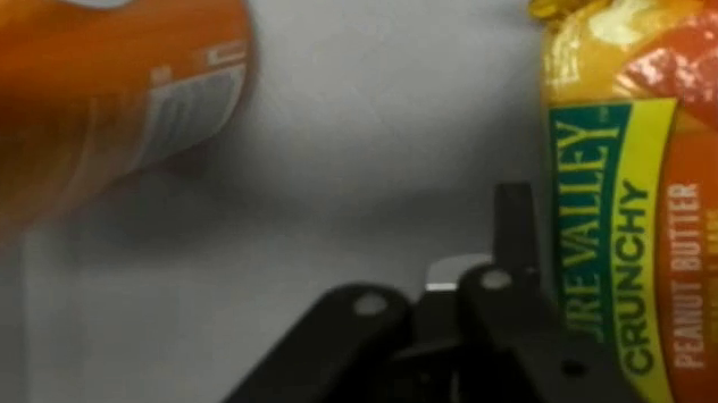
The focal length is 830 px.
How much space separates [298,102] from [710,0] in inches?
3.72

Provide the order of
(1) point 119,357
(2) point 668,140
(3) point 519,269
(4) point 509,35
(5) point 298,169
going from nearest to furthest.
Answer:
(3) point 519,269
(2) point 668,140
(4) point 509,35
(5) point 298,169
(1) point 119,357

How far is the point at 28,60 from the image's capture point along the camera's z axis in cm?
12.0

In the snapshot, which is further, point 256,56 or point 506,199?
point 256,56

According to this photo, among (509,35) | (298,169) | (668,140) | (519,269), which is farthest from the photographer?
(298,169)

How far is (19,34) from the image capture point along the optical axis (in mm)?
119

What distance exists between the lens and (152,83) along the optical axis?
0.498 ft

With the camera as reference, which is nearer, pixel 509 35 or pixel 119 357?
pixel 509 35

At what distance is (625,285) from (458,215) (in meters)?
0.047

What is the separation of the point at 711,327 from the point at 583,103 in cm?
5.0

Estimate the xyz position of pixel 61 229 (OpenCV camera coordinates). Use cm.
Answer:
(-7.1, 0.6, 21.8)

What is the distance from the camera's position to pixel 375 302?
0.396ft

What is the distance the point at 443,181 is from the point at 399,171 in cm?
1.1

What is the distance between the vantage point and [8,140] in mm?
118

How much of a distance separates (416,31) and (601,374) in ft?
0.354

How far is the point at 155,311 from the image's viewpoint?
0.218m

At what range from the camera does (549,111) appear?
0.517ft

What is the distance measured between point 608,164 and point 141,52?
8.6cm

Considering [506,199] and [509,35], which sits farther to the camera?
[509,35]

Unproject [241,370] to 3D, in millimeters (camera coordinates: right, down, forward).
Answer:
(-28, 42, 216)

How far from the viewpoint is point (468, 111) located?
0.608ft

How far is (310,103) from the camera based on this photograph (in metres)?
0.195

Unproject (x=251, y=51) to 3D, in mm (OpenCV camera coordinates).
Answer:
(-24, -35, 195)
